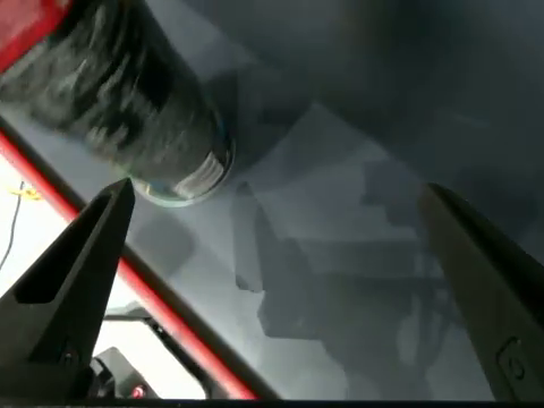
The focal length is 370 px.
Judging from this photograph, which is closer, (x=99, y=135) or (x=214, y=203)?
(x=99, y=135)

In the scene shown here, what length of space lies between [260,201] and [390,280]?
86mm

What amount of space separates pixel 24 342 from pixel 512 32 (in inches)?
11.25

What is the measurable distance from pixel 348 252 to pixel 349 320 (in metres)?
0.037

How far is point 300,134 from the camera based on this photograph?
230 millimetres

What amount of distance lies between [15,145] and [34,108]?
18.0 cm

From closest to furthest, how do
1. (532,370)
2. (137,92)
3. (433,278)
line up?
(532,370) < (137,92) < (433,278)

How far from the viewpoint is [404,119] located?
22.6 centimetres

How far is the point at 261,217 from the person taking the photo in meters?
0.222

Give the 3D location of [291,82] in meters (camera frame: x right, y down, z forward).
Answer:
(0.012, -0.078, 0.239)

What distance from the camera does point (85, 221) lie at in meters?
0.098

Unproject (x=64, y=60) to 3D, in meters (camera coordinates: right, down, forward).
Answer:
(-0.053, -0.037, 0.091)

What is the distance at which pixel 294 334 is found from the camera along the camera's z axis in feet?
0.677

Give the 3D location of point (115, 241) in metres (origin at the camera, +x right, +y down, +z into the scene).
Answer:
(-0.046, 0.011, 0.105)

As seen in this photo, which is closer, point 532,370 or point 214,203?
point 532,370

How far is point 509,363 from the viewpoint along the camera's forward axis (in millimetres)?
84

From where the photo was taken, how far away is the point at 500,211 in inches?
8.25

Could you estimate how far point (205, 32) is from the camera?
255 millimetres

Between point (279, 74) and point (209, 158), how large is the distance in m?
0.084

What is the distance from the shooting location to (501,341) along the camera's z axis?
0.087m

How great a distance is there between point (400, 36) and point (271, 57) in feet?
0.271

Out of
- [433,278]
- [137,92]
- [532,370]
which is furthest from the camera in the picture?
[433,278]
